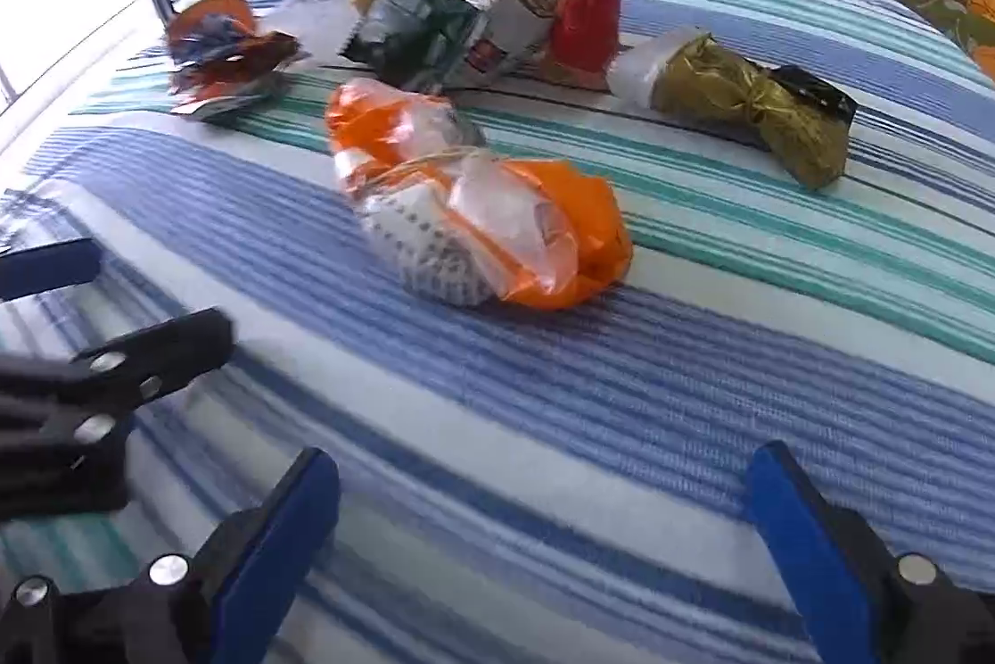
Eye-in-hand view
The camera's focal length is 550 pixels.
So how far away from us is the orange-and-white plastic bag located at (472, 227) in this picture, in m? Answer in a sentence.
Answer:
Seen from the camera, the orange-and-white plastic bag located at (472, 227) lies at a depth of 0.129 meters.
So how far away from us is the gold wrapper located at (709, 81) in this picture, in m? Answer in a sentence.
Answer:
Seen from the camera, the gold wrapper located at (709, 81) lies at a depth of 0.166 meters.
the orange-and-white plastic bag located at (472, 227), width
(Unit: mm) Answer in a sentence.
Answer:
The width of the orange-and-white plastic bag located at (472, 227) is 41 millimeters.
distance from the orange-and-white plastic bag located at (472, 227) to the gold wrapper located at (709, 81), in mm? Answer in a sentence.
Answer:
distance from the orange-and-white plastic bag located at (472, 227) to the gold wrapper located at (709, 81) is roughly 100 millimeters
